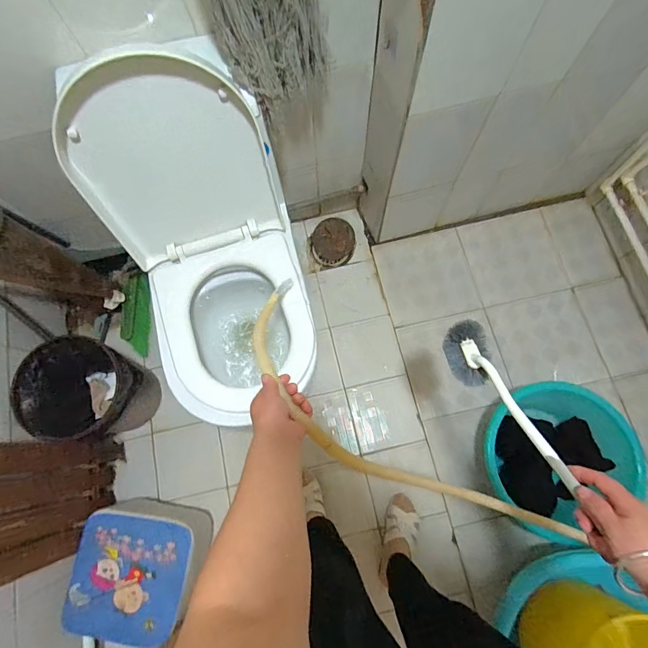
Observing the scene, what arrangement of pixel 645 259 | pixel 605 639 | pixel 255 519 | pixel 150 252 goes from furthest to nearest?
pixel 645 259
pixel 605 639
pixel 150 252
pixel 255 519

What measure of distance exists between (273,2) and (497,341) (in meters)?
1.096

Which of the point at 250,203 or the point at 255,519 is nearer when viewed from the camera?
the point at 255,519

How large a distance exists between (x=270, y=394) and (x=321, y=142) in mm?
823

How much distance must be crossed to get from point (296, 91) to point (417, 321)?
2.583 feet

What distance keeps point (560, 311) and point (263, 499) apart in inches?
53.14

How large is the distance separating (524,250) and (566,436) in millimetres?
630

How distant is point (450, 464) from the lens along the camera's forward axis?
1181mm

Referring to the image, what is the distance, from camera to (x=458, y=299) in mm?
1352

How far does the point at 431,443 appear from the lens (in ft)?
3.928

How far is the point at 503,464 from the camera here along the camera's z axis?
3.799ft

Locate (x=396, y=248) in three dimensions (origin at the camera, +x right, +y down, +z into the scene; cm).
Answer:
(25.2, -26.2, 136.9)

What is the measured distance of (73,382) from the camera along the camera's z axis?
3.567 ft

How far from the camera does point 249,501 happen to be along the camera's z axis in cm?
36.2

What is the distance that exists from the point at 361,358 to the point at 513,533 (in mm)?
651

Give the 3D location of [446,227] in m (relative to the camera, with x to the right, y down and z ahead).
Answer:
(0.433, -0.341, 1.387)

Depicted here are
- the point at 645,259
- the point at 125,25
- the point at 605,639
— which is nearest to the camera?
the point at 125,25

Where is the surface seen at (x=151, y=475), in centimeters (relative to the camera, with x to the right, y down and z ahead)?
(-52.3, 46.0, 119.2)

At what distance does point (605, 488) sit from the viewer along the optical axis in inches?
17.39

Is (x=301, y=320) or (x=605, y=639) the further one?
(x=605, y=639)

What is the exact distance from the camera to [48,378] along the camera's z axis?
1.024 meters

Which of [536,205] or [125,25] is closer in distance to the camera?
[125,25]

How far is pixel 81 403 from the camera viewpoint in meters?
1.098
